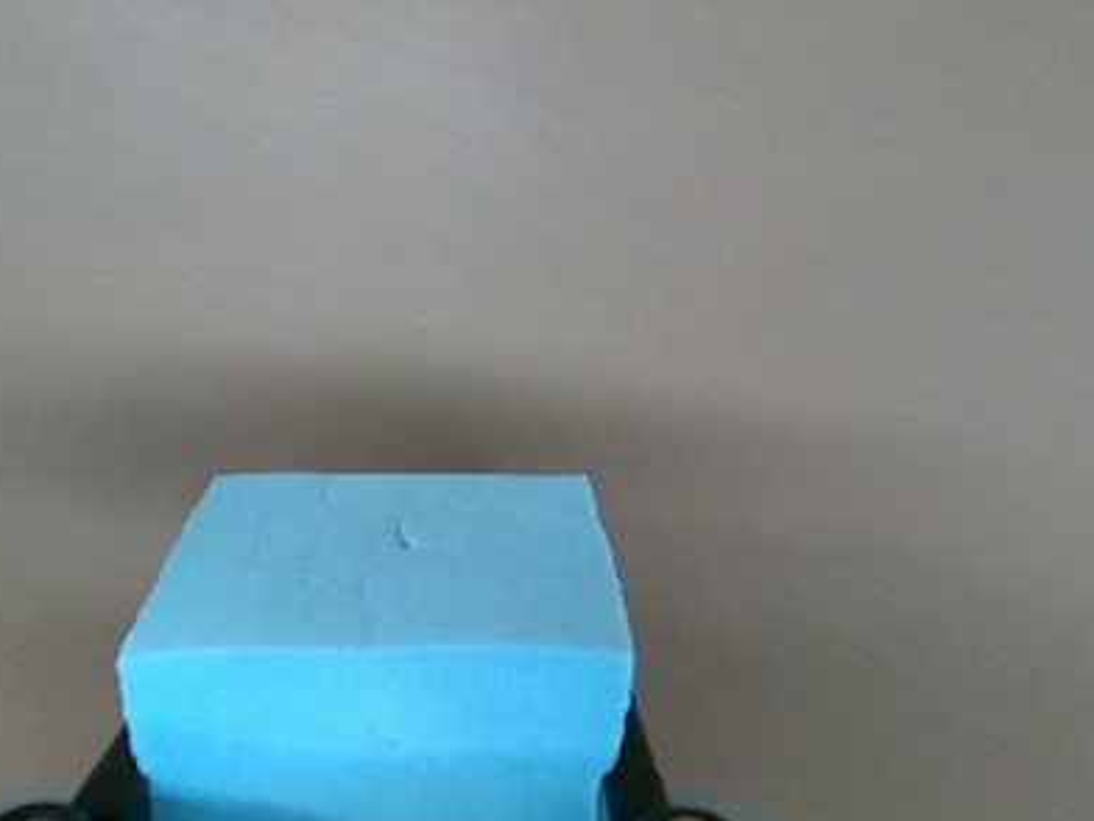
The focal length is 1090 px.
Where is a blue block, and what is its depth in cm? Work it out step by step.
Location: (378, 671)
Edge pixels: (129, 727), (620, 727)
Size in the image = 620 - 129 = 491 px
Actual size ~ 5.8 cm
Depth = focal length * actual size / size in the image = 1090 * 5.8 / 491 = 12.9 cm
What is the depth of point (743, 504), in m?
0.26
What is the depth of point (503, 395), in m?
0.25
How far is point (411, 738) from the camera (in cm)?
12.7
